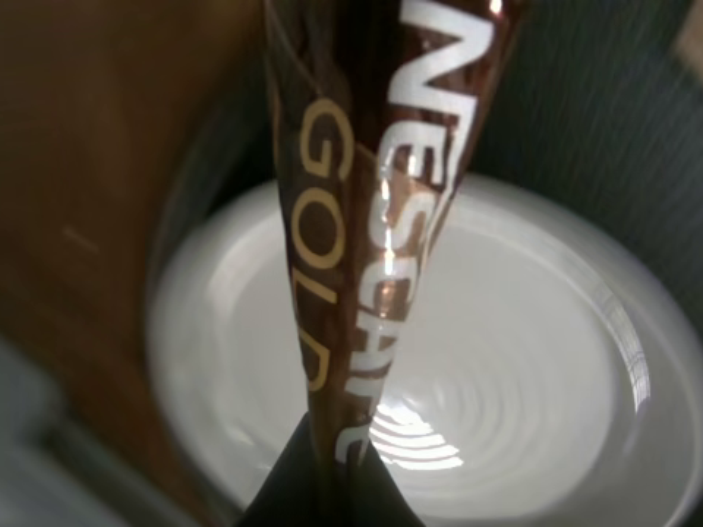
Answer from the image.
How far off is the spot at pixel column 60, row 426 from whoever took this picture? Use cm. Reply in plain English.

The spot at pixel column 60, row 426 has a depth from the camera of 26.0 cm.

Which is farther out, the spot at pixel column 63, row 164 or the spot at pixel column 116, row 404? Reply in plain English.

Measured from the camera, the farther of the spot at pixel column 63, row 164 and the spot at pixel column 116, row 404 is the spot at pixel column 116, row 404.

Give me the range from the camera to the spot at pixel column 0, row 69. Use cm. Reply in plain English.

The z-distance from the camera to the spot at pixel column 0, row 69 is 18.8 cm.

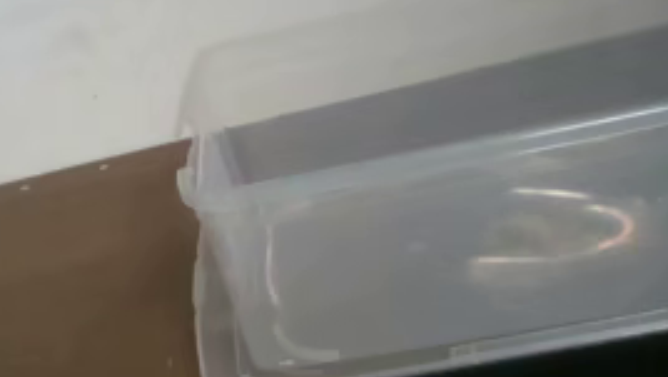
How far off is the spot at pixel column 218, row 143 from whoever took this picture? Use cm. Reply in plain English.

The spot at pixel column 218, row 143 has a depth from the camera of 39.8 cm.

Which is farther out, the spot at pixel column 584, row 368 or the spot at pixel column 56, row 163? Reply in plain English.

Measured from the camera, the farther of the spot at pixel column 584, row 368 and the spot at pixel column 56, row 163 is the spot at pixel column 56, row 163.

Give me the range from the camera to the spot at pixel column 175, row 63. Use cm. Reply in plain English.

The z-distance from the camera to the spot at pixel column 175, row 63 is 59.4 cm.

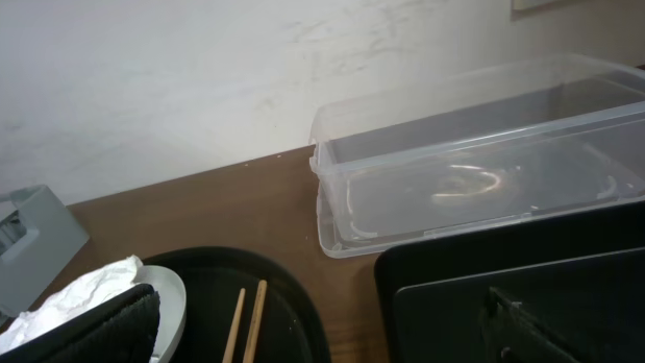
How far off is the spot at pixel column 444, row 40 from whoever took this picture? Use cm. Reply in plain English.

The spot at pixel column 444, row 40 has a depth from the camera of 54.9 cm.

Which is farther out, the spot at pixel column 516, row 252 or the spot at pixel column 537, row 88? Reply in plain English.

Measured from the camera, the farther of the spot at pixel column 516, row 252 and the spot at pixel column 537, row 88 is the spot at pixel column 537, row 88.

Give me the range from the camera to the spot at pixel column 71, row 228. Use cm. Reply in plain English.

The z-distance from the camera to the spot at pixel column 71, row 228 is 51.4 cm.

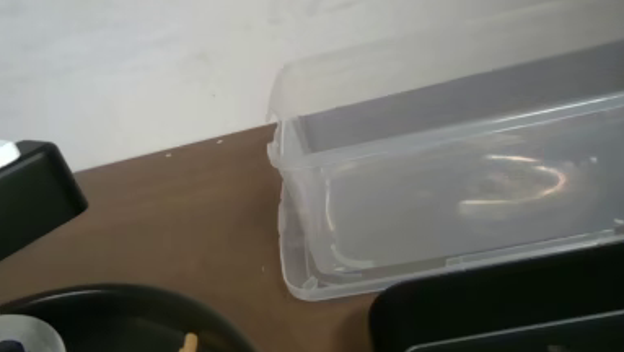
How far off is the spot at pixel column 290, row 232 from whoever took this picture? Use cm. Reply in plain English.

The spot at pixel column 290, row 232 has a depth from the camera of 41.7 cm.

Which is farther out, the spot at pixel column 253, row 90 or the spot at pixel column 522, row 157? Reply in plain English.

Measured from the camera, the farther of the spot at pixel column 253, row 90 and the spot at pixel column 522, row 157 is the spot at pixel column 253, row 90.

Give me the range from the camera to the spot at pixel column 123, row 279. Use cm. Reply in plain English.

The z-distance from the camera to the spot at pixel column 123, row 279 is 42.2 cm.

